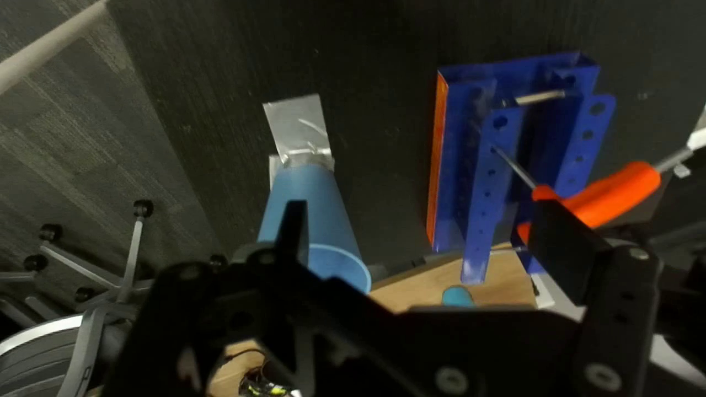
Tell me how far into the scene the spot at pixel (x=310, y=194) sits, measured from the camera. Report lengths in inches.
12.8 in
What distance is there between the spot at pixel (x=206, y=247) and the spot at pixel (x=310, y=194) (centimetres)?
151.8 cm
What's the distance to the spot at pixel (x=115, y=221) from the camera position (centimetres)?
160.5 cm
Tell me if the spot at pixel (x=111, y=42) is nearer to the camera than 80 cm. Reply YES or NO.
NO
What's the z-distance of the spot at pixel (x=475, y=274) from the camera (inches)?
16.3 in
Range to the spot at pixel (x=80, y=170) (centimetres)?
146.7 cm
